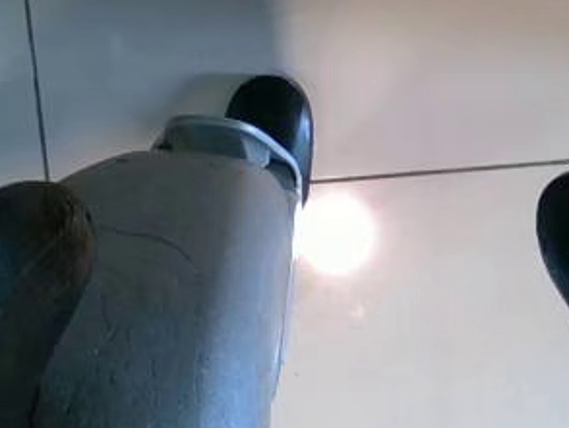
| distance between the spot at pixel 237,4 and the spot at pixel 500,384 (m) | 0.36 |
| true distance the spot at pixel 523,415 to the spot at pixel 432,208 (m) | 0.18 |
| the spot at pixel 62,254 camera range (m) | 0.09 |
